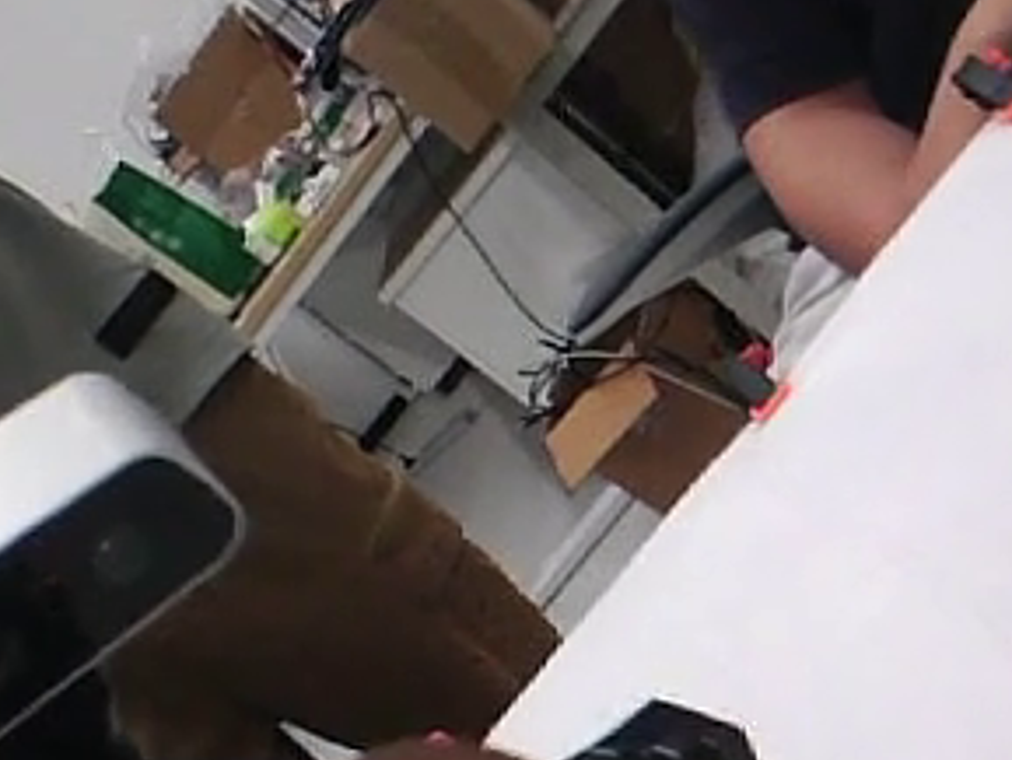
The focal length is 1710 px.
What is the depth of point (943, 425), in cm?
47.7
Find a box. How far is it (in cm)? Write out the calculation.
Pixel: (642, 425)
Edge pixels: (593, 474), (722, 331)
Size in pixels = √((722 - 593)² + (474 - 331)²) = 193 px
Actual size ≈ 20.4 cm
Distance from the camera = focal length · actual size / size in pixels = 1710 · 20.4 / 193 = 180.7 cm
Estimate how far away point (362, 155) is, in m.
2.212
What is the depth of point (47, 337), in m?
0.885
